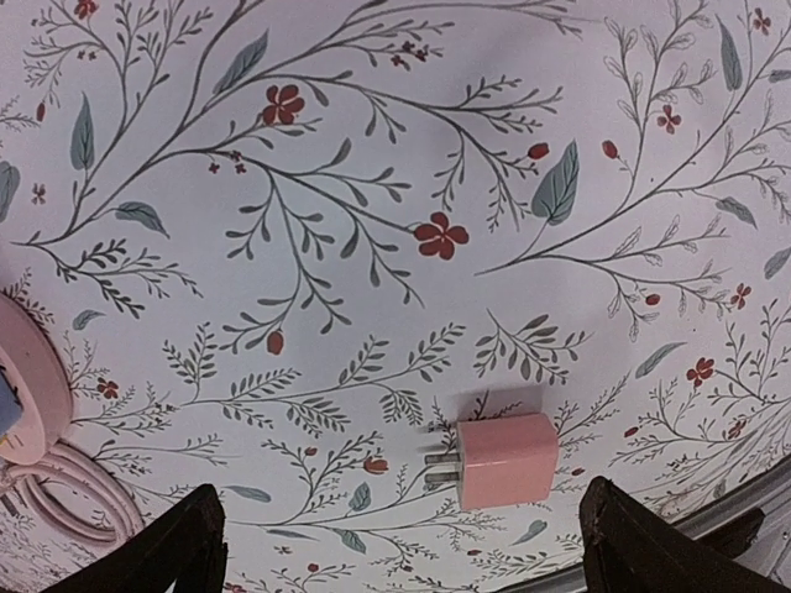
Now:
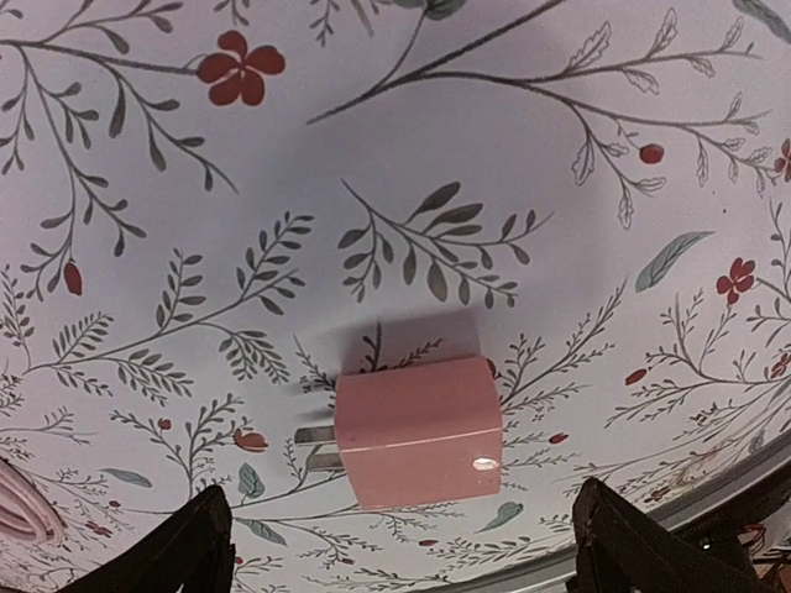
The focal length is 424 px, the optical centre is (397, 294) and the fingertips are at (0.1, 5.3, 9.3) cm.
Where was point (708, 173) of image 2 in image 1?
[686, 308]
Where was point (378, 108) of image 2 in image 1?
[514, 271]
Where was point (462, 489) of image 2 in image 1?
[527, 496]
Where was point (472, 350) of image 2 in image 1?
[537, 409]
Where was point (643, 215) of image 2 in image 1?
[644, 334]
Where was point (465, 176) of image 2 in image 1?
[551, 311]
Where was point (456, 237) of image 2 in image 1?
[541, 344]
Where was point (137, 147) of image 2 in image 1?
[361, 268]
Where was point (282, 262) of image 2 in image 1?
[440, 351]
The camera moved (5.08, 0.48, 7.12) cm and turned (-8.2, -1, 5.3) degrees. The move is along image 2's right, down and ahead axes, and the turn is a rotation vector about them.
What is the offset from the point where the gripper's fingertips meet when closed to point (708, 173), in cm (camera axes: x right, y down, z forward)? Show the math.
In image 1: (686, 308)
Lens distortion: too large to triangulate
Depth ≈ 9.6 cm
Right of the camera ≈ 9.0 cm
Down from the camera ≈ -3.5 cm
From the fingertips = (right, down, depth) - fingertips = (9.0, -3.5, 9.6) - (0.1, 5.3, 9.3) = (8.9, -8.8, 0.3) cm
Would closing now pinch that exact spot? no
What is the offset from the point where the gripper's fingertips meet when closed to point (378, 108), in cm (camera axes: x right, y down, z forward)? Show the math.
In image 1: (514, 271)
Lens distortion: small
Corrected for the turn = (514, 271) rotated by (8.2, 1, -5.3) degrees = (519, 198)
Parallax in x = 519 - 378 = 141 px
Pixels from centre = 519 - 397 = 122 px
Depth = (focal length · move right - pixels from centre · move ahead) / parallax = (424 · 5.08 - 122 · 7.12) / 141 = (2153.92 - 868.64) / 141 = 1285.28 / 141 = 9.1 cm
Right of the camera ≈ -0.4 cm
Down from the camera ≈ -4.3 cm
From the fingertips = (right, down, depth) - fingertips = (-0.4, -4.3, 9.1) - (0.1, 5.3, 9.3) = (-0.5, -9.6, -0.2) cm
Would closing now pinch that exact spot? no
